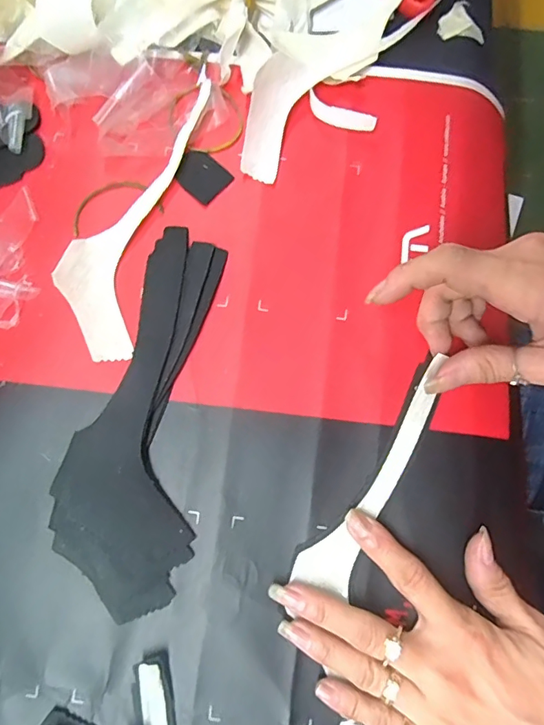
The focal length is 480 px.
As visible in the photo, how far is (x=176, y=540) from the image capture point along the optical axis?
0.847 feet

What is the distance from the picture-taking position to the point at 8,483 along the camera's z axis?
0.26m

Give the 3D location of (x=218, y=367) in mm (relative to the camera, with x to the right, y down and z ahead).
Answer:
(-31, 3, 279)

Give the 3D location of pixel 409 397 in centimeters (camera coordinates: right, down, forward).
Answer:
(7.9, 2.0, 27.6)

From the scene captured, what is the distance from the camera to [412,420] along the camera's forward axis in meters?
0.27

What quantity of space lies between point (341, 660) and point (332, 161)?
11.19 inches

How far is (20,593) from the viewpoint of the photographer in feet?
0.84

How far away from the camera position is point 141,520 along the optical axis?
0.840 feet

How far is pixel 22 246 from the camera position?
0.947 feet

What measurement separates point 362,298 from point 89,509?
193 millimetres

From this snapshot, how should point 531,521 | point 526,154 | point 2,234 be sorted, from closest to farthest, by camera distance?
point 2,234
point 531,521
point 526,154

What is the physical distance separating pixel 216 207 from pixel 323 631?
0.811ft

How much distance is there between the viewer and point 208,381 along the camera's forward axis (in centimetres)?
27.8

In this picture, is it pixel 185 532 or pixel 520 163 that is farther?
pixel 520 163

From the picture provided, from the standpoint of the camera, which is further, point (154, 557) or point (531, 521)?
point (531, 521)

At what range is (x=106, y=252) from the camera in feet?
0.94

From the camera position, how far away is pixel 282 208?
0.30 m

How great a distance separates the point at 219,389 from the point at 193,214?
4.36 inches

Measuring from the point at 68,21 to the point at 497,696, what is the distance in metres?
0.42

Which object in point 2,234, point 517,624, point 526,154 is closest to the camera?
point 517,624

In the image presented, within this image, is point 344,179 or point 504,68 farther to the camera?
point 504,68

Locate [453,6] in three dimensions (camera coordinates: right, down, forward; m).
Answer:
(0.120, -0.235, 0.317)

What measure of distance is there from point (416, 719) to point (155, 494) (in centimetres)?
16.8
